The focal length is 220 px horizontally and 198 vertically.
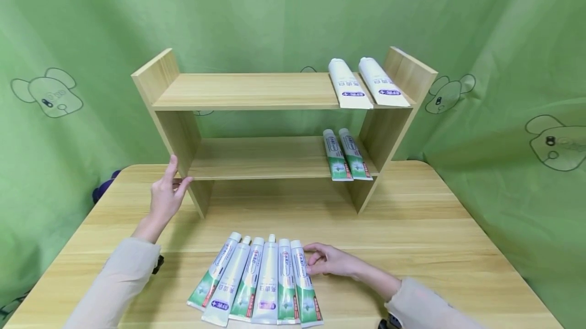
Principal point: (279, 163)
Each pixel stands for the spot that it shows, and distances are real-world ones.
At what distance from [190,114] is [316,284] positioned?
476 millimetres

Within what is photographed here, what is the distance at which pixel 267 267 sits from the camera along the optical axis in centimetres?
46.4

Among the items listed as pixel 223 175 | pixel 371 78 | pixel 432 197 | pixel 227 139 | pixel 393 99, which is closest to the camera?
pixel 393 99

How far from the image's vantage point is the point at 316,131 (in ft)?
2.102

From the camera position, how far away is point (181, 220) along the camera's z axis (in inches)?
22.32

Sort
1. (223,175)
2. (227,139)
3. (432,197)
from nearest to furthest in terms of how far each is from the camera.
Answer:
1. (223,175)
2. (227,139)
3. (432,197)

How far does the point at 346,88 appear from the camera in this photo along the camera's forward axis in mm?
344

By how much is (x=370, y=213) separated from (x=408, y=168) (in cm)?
25.2

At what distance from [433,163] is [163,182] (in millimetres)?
773

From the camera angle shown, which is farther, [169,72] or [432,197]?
[432,197]

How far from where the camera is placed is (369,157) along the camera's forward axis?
0.499 m

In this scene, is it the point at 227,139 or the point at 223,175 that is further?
the point at 227,139

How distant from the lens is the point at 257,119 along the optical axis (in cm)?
59.5

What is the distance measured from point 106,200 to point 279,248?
0.496 meters

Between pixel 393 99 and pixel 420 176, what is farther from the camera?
pixel 420 176

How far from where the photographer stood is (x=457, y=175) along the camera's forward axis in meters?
0.626

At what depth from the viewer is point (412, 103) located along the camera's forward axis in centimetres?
34.2

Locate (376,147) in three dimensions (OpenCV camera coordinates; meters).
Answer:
(0.206, -0.038, 0.469)

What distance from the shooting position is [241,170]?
463 mm

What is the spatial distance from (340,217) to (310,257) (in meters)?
0.144

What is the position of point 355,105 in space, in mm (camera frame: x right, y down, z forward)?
(110, -93, 319)

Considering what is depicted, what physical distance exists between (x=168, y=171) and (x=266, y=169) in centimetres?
18.7

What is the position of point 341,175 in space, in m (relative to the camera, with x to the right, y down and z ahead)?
(0.125, 0.027, 0.442)
